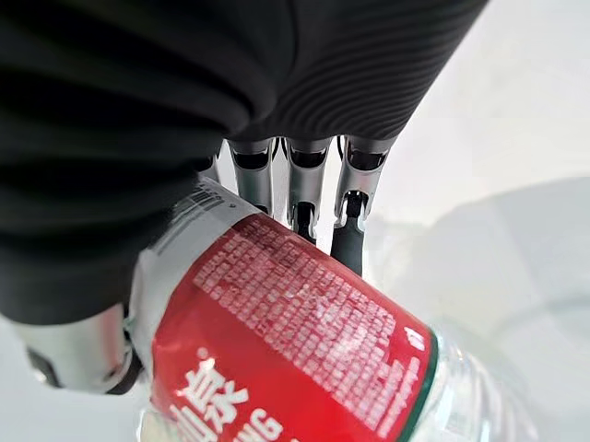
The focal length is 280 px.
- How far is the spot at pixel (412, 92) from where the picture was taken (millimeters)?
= 69
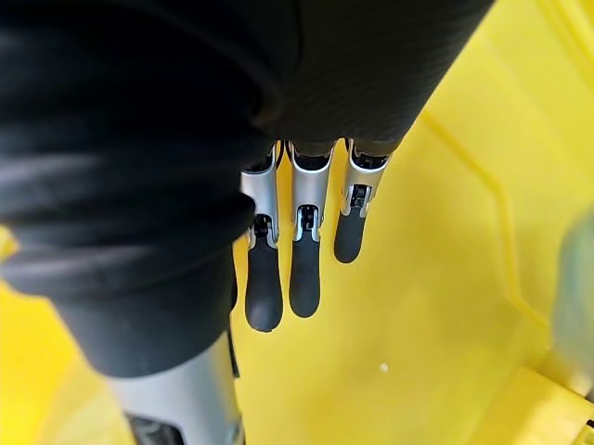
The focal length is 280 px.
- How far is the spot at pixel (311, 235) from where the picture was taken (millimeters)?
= 130
